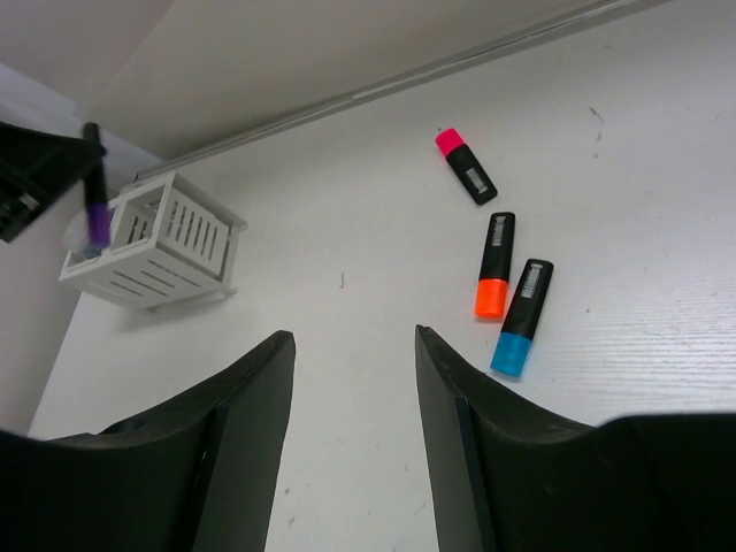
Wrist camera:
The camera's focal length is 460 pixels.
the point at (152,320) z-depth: 0.666 metres.
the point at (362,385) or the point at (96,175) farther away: The point at (362,385).
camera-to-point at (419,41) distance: 0.578 metres.
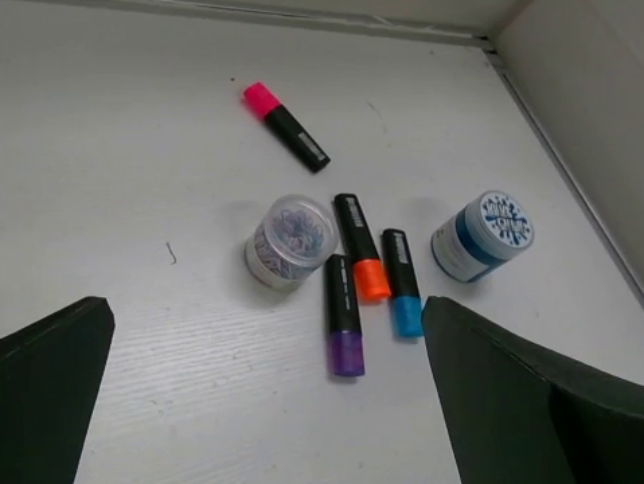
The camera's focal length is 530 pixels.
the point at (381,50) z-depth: 0.666 metres.
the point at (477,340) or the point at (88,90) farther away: The point at (88,90).
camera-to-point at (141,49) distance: 0.487 metres.
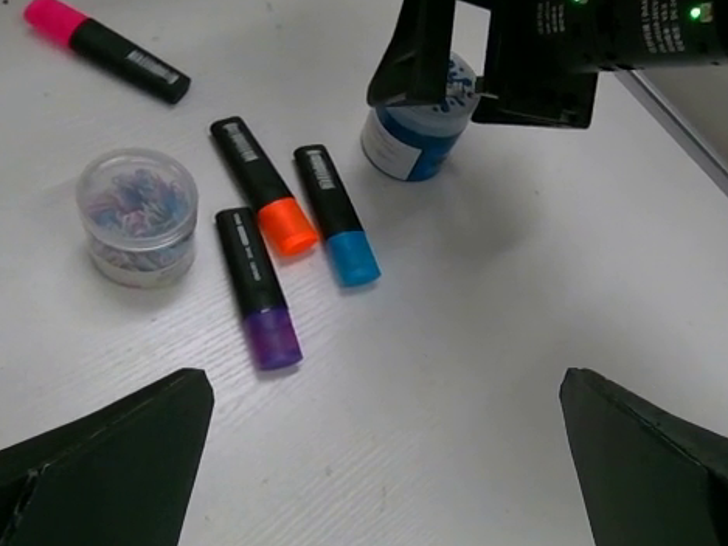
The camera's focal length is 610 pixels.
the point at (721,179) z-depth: 0.550 metres.
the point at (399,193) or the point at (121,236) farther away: The point at (399,193).
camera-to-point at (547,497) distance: 0.359 metres.
